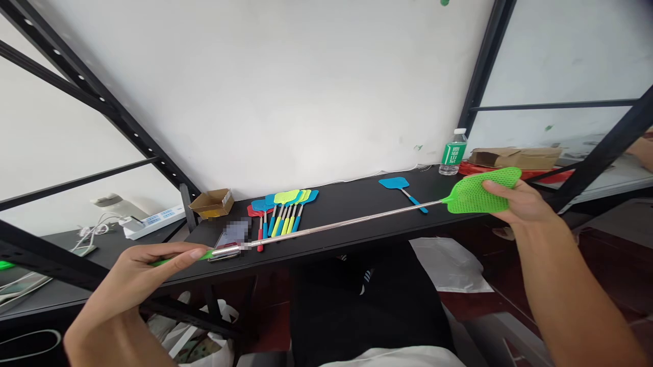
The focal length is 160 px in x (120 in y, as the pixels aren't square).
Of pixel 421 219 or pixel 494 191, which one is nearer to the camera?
pixel 494 191

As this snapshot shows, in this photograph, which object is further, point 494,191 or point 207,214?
point 207,214

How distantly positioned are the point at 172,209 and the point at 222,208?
0.248 m

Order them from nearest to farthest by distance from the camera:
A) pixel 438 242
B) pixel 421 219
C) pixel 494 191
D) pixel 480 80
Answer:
pixel 494 191 < pixel 421 219 < pixel 480 80 < pixel 438 242

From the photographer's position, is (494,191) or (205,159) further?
(205,159)

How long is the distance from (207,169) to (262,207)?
0.297 metres

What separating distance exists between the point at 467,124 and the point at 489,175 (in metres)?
0.608

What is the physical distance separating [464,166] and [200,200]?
1038 mm

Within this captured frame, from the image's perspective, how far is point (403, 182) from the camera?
64.0 centimetres

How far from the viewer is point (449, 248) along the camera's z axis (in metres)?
1.056

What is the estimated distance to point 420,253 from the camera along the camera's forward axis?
1.087 metres

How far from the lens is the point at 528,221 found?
24.7 cm

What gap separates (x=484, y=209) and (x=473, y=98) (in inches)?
25.06

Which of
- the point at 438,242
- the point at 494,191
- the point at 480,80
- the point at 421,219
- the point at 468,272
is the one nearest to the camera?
the point at 494,191

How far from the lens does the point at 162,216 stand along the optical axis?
2.016ft

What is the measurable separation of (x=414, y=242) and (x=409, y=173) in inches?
31.25

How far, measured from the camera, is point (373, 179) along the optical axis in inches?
29.75

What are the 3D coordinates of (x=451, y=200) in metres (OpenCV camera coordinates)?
(0.193, 0.035, 0.258)

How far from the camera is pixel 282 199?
2.084ft

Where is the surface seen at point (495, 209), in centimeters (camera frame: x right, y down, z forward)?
(28.0, 5.6, 27.5)

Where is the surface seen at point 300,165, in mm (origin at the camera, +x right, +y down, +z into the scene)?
(-123, -103, 687)

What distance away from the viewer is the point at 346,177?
0.752 m

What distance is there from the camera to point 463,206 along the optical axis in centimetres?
26.7
